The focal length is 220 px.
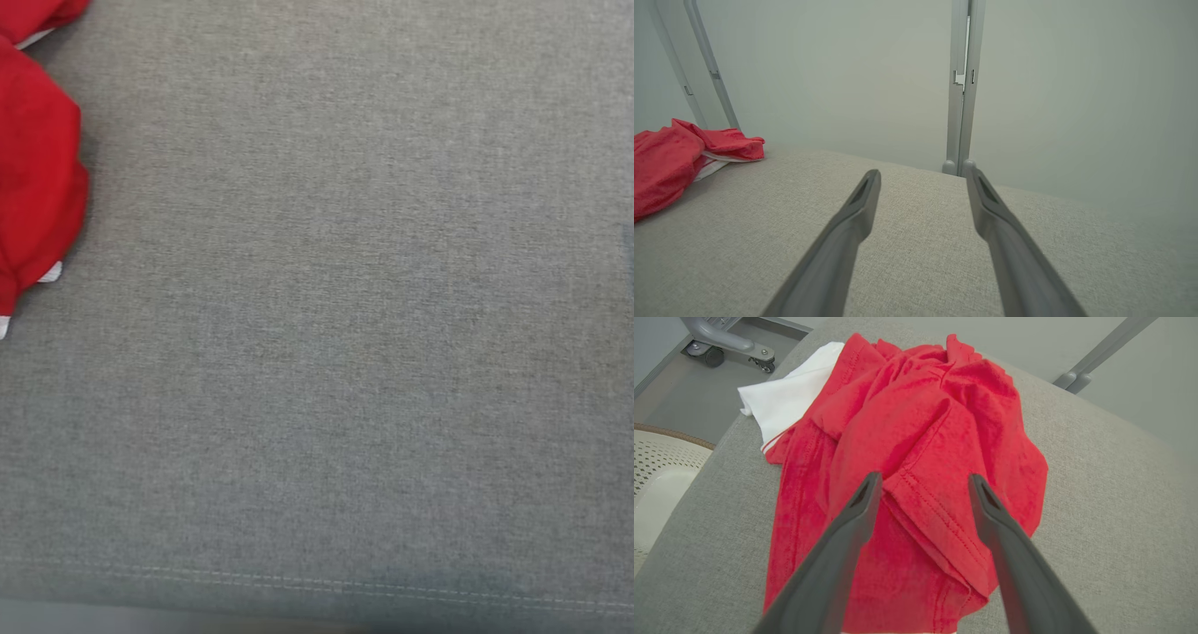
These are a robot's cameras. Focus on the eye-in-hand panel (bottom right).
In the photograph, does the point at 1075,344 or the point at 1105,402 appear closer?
the point at 1075,344

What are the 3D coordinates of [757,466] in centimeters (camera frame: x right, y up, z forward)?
(-14.2, 0.2, 19.0)

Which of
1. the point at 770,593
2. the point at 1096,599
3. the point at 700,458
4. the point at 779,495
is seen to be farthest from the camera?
the point at 700,458

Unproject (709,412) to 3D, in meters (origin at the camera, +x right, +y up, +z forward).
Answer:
(-0.537, 0.147, 0.536)

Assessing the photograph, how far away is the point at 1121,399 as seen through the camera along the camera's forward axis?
0.598 m

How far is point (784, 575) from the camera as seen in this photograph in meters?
0.152

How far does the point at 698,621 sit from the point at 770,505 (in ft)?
0.310

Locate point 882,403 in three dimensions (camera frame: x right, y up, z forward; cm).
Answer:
(-2.0, 4.0, 13.1)

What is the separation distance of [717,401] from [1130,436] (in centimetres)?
90.6

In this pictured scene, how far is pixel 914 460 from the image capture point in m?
0.119

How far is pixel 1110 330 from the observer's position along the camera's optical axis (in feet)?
1.451

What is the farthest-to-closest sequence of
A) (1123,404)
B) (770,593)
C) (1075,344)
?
(1123,404) > (1075,344) > (770,593)

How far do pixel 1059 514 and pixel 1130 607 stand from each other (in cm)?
11.8

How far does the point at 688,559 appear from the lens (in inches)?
6.20

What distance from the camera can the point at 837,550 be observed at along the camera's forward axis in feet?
0.214

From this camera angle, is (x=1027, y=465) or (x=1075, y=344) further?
(x=1075, y=344)

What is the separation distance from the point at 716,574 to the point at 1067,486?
33.8 cm

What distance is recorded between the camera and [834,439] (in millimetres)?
157

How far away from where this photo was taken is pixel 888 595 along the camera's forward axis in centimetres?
12.4

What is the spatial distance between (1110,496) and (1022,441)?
188 mm

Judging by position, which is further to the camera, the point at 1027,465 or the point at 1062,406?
the point at 1062,406

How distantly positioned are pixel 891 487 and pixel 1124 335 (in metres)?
0.666

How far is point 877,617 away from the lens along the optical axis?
12.1 centimetres
